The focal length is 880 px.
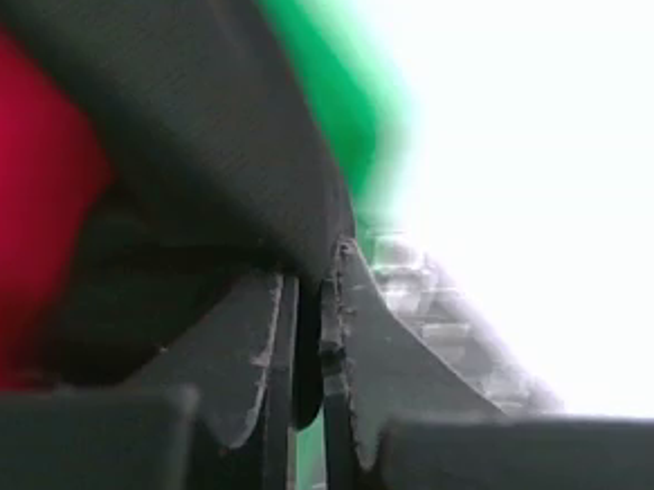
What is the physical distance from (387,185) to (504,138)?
3.08 inches

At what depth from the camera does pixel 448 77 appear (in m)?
0.36

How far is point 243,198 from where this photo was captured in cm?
14.1

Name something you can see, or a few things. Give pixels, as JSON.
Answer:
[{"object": "black t-shirt", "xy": [131, 41]}]

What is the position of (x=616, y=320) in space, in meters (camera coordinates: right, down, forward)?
(0.165, 0.042, 0.506)

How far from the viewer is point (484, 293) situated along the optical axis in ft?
1.71

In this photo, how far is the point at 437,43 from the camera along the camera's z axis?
34.7cm

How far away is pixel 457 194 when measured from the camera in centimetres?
42.9

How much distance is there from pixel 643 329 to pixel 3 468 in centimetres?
51.1

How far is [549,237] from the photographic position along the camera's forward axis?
1.440 ft

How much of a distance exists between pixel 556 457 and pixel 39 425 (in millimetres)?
24

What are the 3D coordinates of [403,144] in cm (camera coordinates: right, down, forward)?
(3.5, -4.6, 39.8)

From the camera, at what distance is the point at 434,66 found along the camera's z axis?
35.7cm

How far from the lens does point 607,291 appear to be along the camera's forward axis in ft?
1.56
